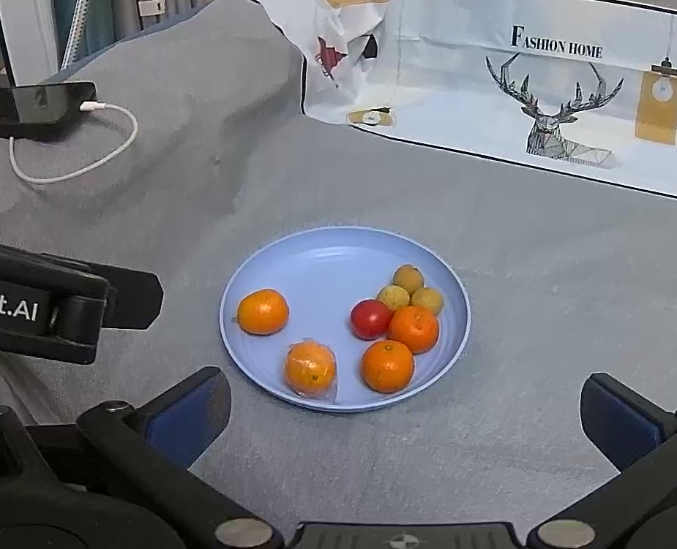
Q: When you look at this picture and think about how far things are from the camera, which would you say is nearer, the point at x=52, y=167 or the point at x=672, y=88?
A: Going with the point at x=52, y=167.
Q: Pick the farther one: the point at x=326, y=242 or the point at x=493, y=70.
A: The farther one is the point at x=493, y=70.
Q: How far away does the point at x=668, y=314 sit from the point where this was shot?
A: 42.0cm or so.
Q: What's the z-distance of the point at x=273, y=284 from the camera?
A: The camera is 46.3cm from the point at x=273, y=284.
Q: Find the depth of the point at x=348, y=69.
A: Close to 72.7cm.
